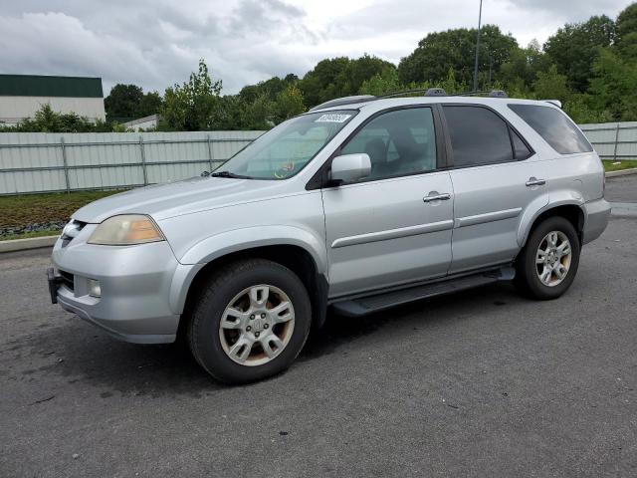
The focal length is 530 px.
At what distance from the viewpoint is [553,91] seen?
150 feet

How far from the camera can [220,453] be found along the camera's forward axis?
2.58 metres

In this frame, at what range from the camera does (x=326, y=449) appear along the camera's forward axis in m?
2.59

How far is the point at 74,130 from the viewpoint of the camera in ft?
79.9

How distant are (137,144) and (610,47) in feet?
197

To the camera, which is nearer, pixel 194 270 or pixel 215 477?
pixel 215 477

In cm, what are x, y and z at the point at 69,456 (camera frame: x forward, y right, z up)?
(260, -121, -106)

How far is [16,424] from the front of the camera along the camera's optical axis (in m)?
2.92

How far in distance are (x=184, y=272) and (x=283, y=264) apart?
757mm

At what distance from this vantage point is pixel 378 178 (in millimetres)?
3766

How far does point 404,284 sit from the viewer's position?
3.95 meters

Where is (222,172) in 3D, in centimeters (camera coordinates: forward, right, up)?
(424, -76, 52)

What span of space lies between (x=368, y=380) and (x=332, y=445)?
75 centimetres

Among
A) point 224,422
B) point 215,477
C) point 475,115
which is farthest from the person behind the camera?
point 475,115

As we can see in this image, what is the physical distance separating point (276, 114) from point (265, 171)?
27.2 meters

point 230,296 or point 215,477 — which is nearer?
point 215,477

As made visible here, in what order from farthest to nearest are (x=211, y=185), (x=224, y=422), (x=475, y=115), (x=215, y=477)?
(x=475, y=115)
(x=211, y=185)
(x=224, y=422)
(x=215, y=477)

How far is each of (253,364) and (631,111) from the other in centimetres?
4161

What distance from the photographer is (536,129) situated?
4711 mm

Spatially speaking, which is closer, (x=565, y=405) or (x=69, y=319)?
(x=565, y=405)

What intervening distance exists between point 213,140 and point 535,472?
1751cm

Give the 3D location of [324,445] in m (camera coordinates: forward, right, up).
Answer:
(2.62, 0.03, -1.01)

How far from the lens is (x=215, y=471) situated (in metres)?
2.44
